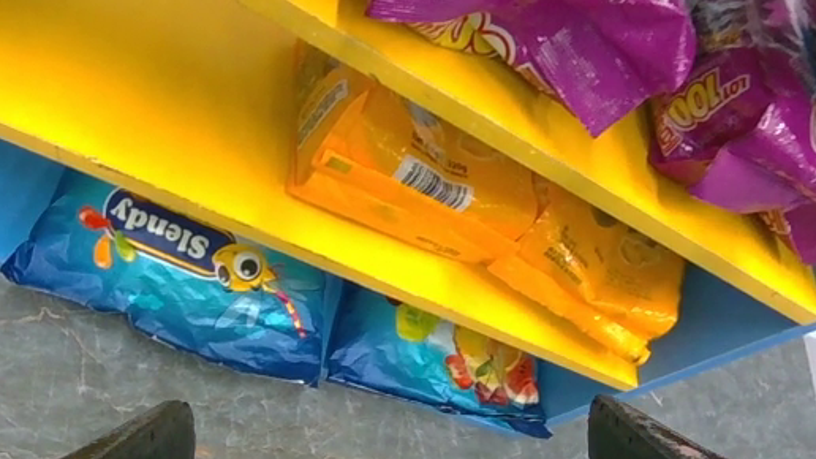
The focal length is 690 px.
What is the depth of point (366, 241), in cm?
39.1
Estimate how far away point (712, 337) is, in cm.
44.6
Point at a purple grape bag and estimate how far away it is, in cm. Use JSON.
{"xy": [769, 136], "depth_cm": 28.4}
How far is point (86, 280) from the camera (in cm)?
40.1
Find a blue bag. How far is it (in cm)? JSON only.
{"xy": [206, 290], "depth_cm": 44.1}
